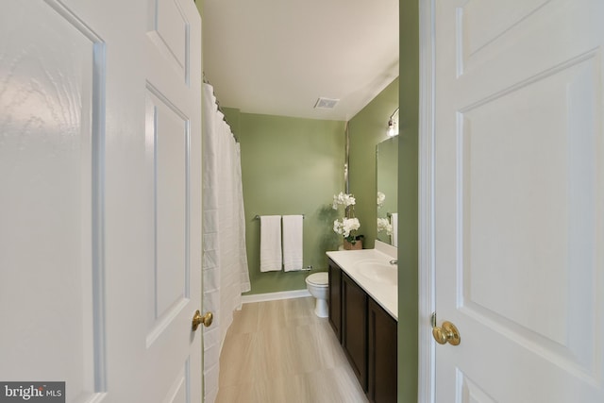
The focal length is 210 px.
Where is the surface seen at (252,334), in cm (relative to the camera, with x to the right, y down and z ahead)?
(-49, 131, 206)

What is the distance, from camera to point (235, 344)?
1.93 metres

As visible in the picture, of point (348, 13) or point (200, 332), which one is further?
point (348, 13)

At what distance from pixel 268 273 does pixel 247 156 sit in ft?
5.08

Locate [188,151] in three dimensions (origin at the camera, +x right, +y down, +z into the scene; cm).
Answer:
(-39, -17, 71)

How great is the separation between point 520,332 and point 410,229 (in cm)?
41

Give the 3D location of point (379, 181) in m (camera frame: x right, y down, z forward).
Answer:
(0.79, -0.20, 2.12)

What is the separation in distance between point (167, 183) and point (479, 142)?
0.85 meters

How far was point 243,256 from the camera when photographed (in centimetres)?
242

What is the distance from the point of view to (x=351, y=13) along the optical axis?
4.13 ft

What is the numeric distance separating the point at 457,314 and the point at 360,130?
2260 mm

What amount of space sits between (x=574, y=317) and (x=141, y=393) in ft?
2.82

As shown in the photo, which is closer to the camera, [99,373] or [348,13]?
[99,373]

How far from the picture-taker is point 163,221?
0.55 meters

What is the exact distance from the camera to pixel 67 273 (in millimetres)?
292

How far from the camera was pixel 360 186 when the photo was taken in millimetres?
2531

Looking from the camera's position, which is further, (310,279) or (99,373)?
(310,279)

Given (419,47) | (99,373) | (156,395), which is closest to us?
(99,373)

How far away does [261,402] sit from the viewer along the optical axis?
4.53ft

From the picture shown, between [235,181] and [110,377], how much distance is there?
2007 mm

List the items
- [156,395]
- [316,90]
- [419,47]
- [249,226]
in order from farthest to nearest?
[249,226]
[316,90]
[419,47]
[156,395]

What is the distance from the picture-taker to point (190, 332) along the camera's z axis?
69 centimetres

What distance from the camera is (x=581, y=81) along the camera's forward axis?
39 centimetres
